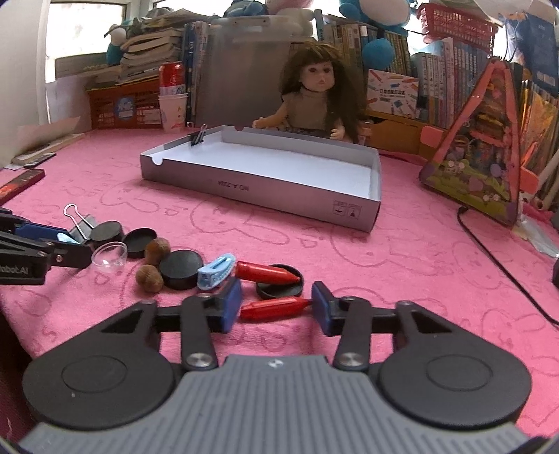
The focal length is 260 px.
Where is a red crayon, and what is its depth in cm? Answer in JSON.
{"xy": [247, 271], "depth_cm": 17.0}
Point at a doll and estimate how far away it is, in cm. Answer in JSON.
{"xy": [323, 103], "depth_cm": 46.6}
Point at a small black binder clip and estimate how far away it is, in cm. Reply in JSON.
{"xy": [196, 137], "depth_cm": 41.6}
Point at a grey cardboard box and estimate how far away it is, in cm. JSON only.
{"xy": [327, 180], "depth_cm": 35.4}
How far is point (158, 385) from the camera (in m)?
0.044
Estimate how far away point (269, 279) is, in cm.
17.3
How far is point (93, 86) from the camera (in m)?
0.639
